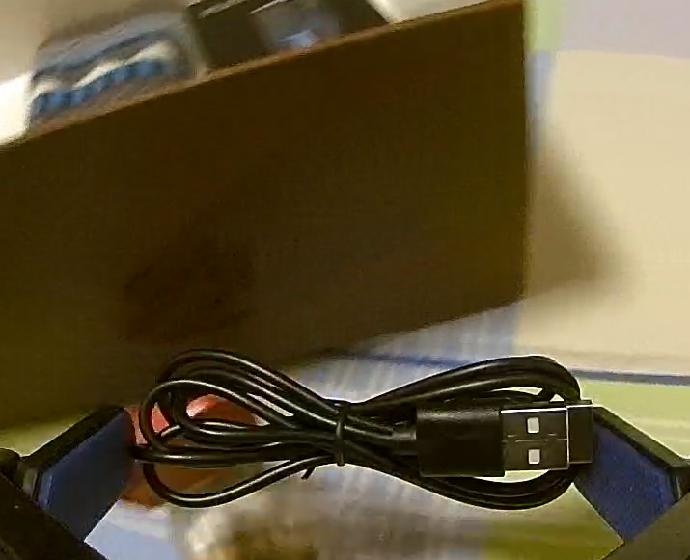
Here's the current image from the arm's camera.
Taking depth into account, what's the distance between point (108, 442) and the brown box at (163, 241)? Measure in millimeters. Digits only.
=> 79
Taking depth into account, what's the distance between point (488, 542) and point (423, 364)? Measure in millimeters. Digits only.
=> 66
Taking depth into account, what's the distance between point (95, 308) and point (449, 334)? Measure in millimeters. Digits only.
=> 116
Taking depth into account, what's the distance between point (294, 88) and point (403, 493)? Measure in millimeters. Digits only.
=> 123
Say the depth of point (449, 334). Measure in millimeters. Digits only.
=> 244
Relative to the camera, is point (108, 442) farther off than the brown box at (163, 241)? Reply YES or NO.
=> NO
